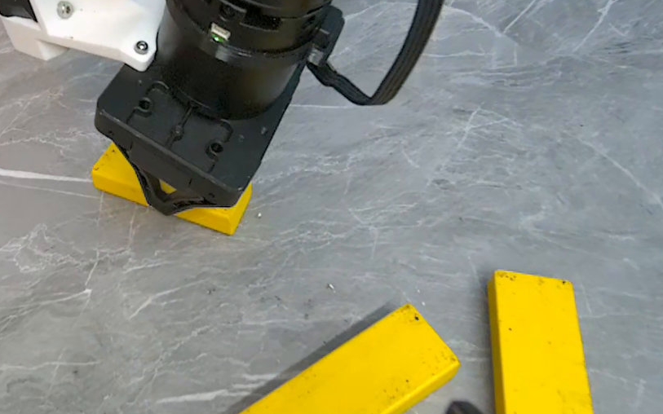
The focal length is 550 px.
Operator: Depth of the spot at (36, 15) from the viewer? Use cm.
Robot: around 21.4 centimeters
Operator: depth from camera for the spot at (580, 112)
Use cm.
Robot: around 35.2 centimeters
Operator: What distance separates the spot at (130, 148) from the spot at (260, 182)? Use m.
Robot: around 0.121 meters
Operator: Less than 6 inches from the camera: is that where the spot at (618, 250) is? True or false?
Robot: false
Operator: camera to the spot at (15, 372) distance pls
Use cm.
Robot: around 25.2 centimeters
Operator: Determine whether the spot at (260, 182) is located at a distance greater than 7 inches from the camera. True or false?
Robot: true
